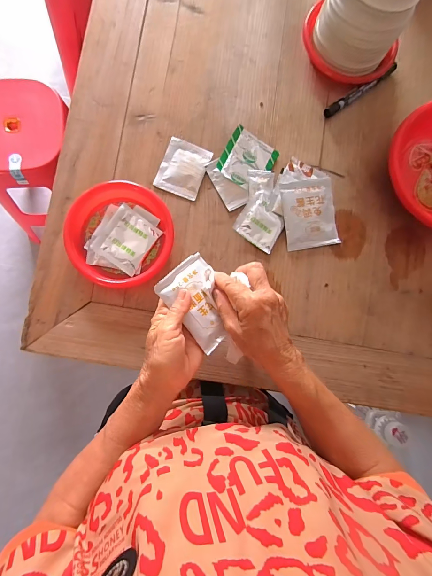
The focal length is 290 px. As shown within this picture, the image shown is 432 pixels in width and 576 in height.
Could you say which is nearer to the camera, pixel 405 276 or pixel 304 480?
pixel 304 480

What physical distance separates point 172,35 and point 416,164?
0.415m

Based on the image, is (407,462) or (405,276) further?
(407,462)

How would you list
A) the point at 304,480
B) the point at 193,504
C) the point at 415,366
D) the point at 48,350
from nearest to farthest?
the point at 193,504
the point at 304,480
the point at 48,350
the point at 415,366

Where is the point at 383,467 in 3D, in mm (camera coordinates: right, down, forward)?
(171, 186, 307)

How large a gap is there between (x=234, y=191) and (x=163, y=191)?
10.3 cm

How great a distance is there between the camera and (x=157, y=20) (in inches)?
18.24

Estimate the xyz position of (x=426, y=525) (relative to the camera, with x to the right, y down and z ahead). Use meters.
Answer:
(0.167, 0.191, 0.238)

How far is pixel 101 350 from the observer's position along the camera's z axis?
0.383 m

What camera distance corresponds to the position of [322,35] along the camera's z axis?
45.2 centimetres

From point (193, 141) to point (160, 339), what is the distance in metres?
0.305

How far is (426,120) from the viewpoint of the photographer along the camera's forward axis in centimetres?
43.9

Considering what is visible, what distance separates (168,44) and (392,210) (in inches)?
16.58

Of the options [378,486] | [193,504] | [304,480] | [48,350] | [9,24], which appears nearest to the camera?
[193,504]

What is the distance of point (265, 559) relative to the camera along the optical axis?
0.574 ft

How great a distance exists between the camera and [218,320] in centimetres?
35.4

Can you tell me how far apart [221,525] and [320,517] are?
7.3 cm

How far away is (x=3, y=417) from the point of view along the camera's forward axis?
3.556 feet

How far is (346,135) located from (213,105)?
0.681 ft

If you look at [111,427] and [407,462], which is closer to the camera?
[111,427]

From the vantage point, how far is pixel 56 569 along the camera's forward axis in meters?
0.217

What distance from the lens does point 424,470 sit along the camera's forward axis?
35.23 inches

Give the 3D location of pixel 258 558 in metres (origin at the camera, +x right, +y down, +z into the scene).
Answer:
(0.026, 0.169, 0.175)
